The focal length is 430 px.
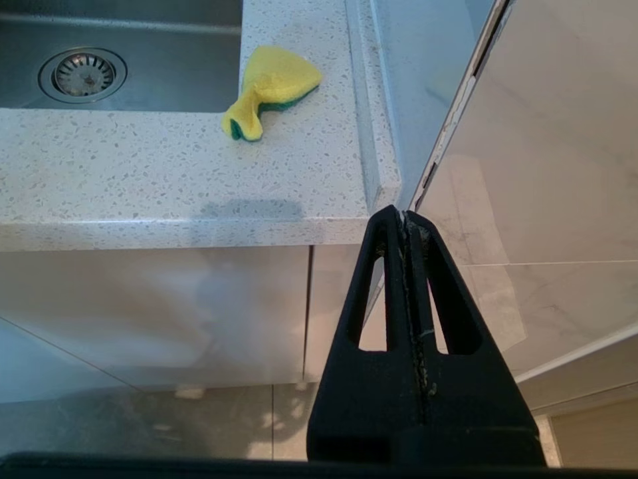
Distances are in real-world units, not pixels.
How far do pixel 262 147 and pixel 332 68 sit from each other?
0.103 m

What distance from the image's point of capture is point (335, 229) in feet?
0.982

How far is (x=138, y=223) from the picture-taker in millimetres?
286

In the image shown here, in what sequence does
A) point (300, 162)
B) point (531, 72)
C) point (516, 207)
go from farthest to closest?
point (300, 162) → point (516, 207) → point (531, 72)

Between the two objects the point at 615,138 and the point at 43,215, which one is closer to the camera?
the point at 615,138

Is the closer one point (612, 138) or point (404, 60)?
point (612, 138)

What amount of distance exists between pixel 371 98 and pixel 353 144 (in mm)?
41

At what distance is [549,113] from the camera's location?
0.540 feet

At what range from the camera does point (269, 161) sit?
313 mm

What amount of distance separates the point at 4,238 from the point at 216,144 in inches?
5.78

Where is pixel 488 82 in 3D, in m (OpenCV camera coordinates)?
(0.063, -0.059, 0.154)

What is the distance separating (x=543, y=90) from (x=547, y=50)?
18 mm

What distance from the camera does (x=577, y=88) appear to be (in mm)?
152

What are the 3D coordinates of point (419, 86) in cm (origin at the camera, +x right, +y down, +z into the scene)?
(5.3, -8.1, 22.1)

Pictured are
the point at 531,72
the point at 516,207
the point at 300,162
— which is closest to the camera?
the point at 531,72

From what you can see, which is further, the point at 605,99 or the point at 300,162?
the point at 300,162

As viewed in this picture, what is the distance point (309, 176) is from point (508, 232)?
0.141 metres

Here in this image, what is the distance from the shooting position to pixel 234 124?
30.9 centimetres

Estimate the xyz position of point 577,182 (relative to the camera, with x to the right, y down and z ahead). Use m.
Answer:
(0.131, -0.029, 0.204)

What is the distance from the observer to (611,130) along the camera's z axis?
17.0 centimetres

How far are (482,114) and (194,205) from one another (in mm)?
196

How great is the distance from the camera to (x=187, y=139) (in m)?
0.320

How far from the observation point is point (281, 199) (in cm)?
29.8
